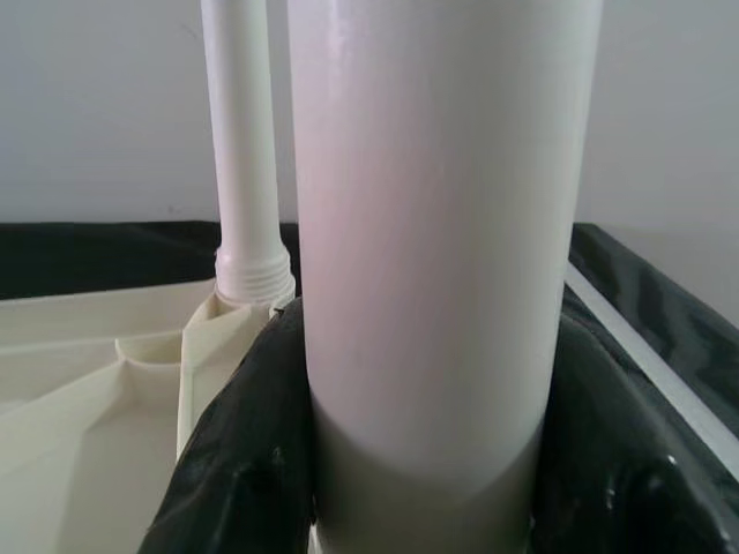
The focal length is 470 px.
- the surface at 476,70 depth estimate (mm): 52
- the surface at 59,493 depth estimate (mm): 253
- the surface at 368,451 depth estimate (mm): 62
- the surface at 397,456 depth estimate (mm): 61
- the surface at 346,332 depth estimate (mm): 60
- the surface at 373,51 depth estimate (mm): 54
